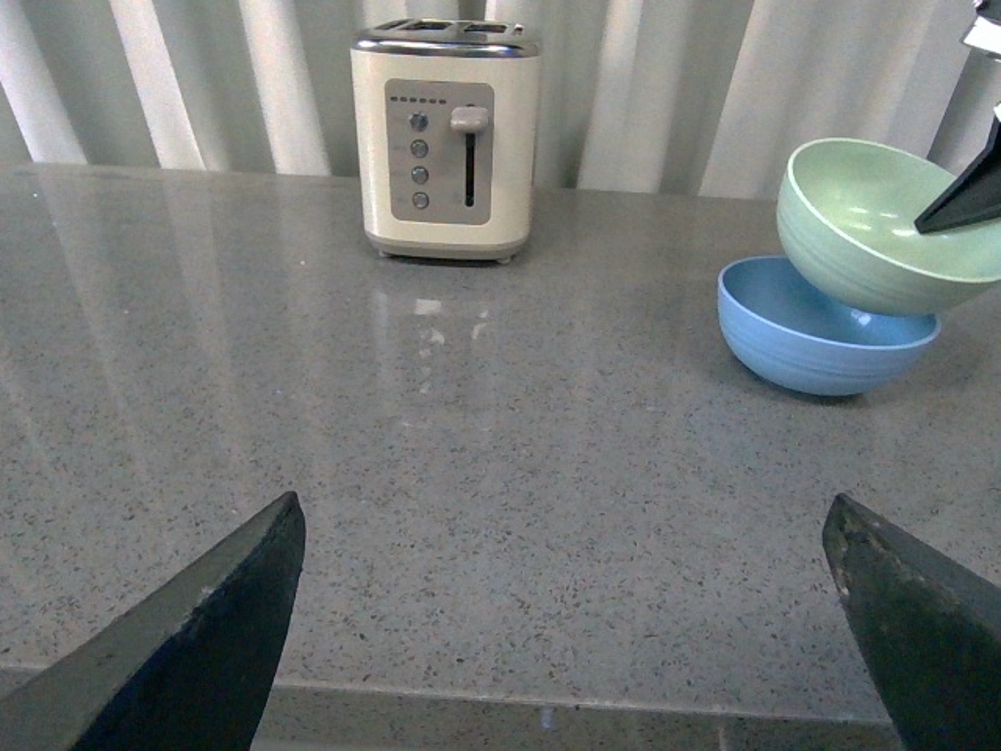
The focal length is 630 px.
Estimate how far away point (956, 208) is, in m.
0.38
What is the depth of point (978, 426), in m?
0.38
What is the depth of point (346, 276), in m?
0.54
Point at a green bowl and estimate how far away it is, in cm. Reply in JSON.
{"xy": [853, 196], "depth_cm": 42.3}
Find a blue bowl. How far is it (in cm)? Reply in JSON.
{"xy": [807, 343], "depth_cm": 35.7}
